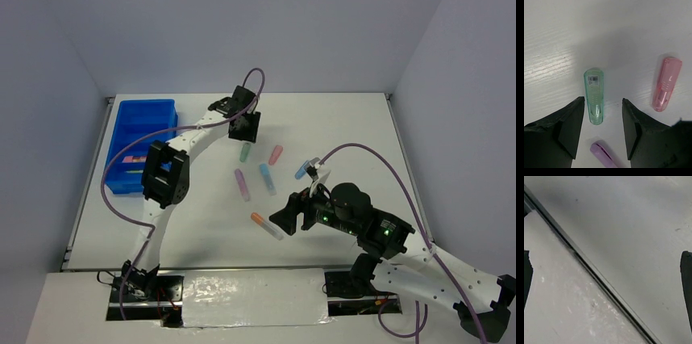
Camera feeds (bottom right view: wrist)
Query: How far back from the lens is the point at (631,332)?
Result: 360 mm
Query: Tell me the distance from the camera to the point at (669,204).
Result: 361 mm
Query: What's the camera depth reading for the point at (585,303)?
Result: 396 mm
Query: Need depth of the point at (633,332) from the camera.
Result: 359 mm
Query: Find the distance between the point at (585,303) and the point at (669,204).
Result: 166 mm
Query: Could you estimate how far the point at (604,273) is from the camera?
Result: 394 mm
